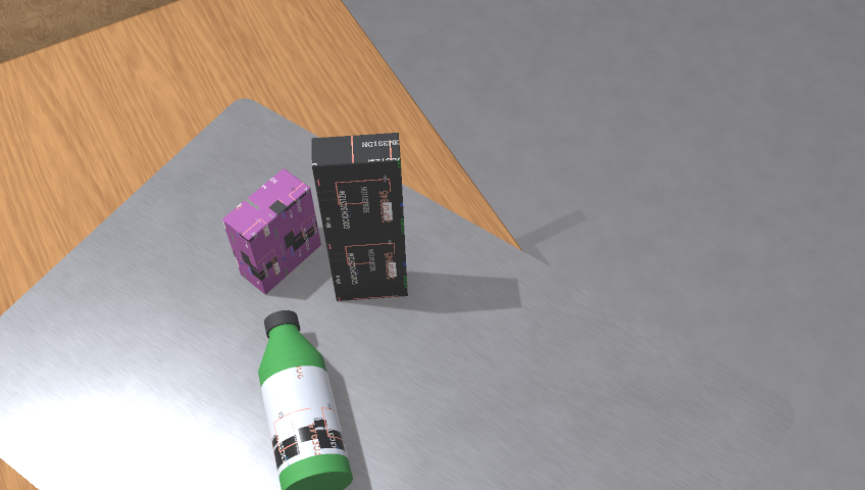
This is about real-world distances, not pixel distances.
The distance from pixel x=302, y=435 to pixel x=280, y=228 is 19.0cm.
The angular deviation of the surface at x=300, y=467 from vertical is 71°.
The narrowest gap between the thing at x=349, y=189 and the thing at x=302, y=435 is 4.3cm.
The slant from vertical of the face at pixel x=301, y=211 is 0°.
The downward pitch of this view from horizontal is 57°.
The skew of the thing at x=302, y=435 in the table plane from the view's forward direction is 16°.
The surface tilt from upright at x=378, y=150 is 90°.
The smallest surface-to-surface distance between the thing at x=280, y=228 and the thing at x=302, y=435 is 4.6cm.
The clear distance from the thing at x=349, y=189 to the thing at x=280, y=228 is 3.5cm.
